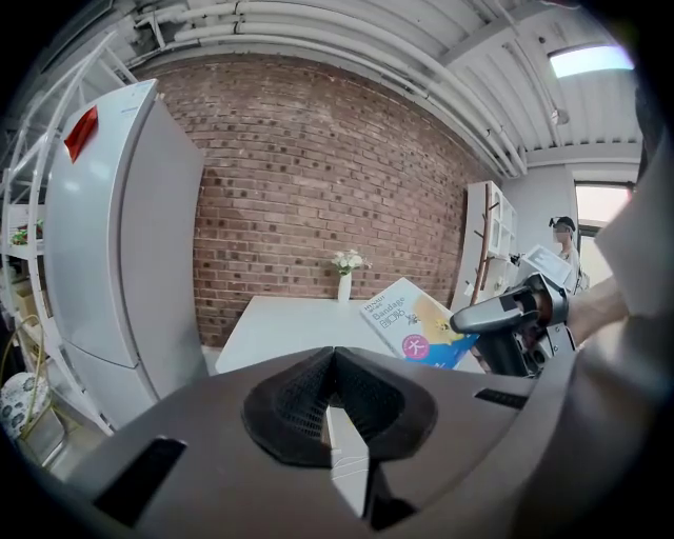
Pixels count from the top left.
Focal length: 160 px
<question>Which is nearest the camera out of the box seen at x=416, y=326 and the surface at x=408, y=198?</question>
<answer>the box seen at x=416, y=326</answer>
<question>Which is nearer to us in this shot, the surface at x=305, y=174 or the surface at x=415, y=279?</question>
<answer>the surface at x=305, y=174</answer>
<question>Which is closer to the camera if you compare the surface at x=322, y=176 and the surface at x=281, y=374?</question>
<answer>the surface at x=281, y=374</answer>
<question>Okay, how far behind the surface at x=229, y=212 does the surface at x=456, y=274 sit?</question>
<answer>694 mm</answer>
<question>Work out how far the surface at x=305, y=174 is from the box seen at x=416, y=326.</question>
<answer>981 mm</answer>
